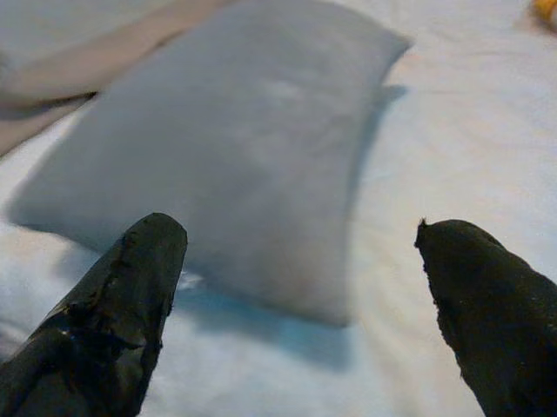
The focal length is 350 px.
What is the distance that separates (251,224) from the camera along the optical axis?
0.678 feet

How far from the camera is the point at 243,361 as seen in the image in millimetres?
266

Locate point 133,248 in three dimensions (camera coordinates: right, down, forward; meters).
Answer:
(-0.032, 0.009, 0.077)

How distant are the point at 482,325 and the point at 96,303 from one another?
0.07 meters

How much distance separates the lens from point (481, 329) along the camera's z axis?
0.240 ft

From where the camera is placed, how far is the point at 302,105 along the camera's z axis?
0.26 meters

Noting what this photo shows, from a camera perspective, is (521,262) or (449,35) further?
(449,35)

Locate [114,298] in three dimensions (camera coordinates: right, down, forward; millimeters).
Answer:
(-30, 17, 64)

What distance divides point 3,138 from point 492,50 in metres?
0.73

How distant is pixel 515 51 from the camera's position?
0.55m

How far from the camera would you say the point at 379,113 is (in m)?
0.46

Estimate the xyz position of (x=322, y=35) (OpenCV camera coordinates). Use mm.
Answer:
(41, -161, 330)

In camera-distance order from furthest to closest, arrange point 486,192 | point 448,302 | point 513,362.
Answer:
point 486,192, point 448,302, point 513,362

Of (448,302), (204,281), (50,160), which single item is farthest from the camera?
(50,160)

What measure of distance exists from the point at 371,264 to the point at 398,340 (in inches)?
2.49

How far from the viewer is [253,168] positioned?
0.22 metres

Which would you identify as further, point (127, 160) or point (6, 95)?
point (6, 95)

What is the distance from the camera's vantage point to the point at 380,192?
35.2 cm

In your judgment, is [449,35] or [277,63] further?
[449,35]

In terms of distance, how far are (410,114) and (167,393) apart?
0.41 meters

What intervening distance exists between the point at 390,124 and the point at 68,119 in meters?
0.47

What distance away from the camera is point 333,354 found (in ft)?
0.84

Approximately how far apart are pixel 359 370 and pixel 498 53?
0.55 m
